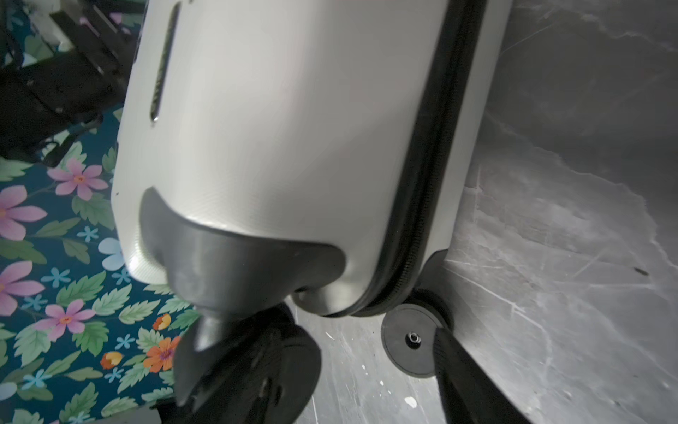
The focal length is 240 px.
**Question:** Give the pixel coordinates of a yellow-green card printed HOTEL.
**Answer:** I'd need a view that shows the yellow-green card printed HOTEL, and this one doesn't.

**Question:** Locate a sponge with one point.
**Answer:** This photo doesn't show any sponge.

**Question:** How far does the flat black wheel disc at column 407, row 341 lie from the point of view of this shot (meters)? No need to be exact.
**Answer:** 0.21m

